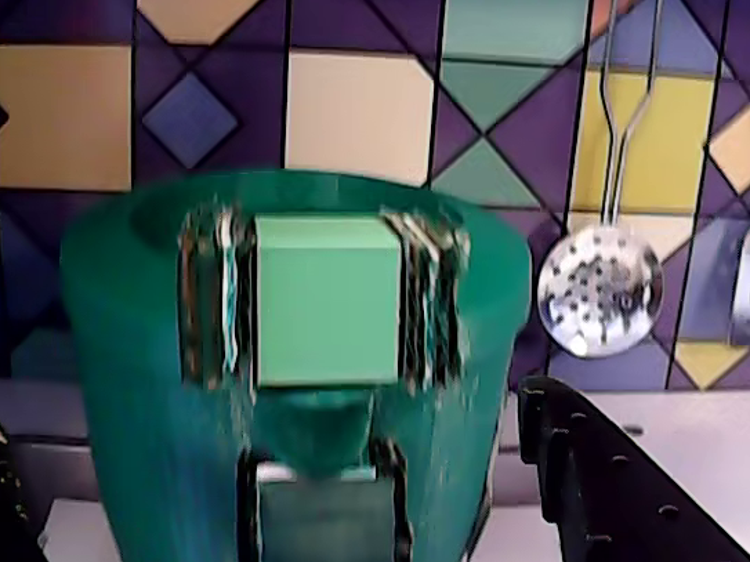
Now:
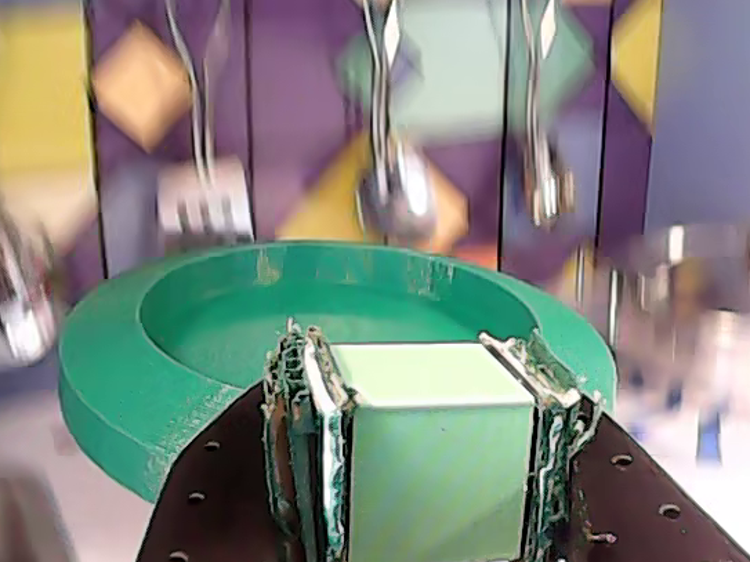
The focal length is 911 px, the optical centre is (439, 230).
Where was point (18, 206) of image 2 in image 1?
[635, 240]
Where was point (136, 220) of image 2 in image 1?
[716, 265]
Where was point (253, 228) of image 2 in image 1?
out of view
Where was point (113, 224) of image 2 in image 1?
[699, 265]
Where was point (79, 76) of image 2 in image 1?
[701, 141]
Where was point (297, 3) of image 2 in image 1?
out of view
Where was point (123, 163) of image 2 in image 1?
[718, 217]
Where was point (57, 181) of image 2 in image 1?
[666, 225]
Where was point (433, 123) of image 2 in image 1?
out of view
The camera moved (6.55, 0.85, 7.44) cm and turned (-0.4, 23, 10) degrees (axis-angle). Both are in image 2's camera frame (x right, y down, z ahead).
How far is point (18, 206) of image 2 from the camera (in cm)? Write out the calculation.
Match in image 1: (635, 240)
Lens distortion: too large to triangulate
Depth ≈ 27.6 cm
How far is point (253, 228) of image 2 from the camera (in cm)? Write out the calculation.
Match in image 1: out of view, so can't triangulate
Depth ≈ 32.4 cm
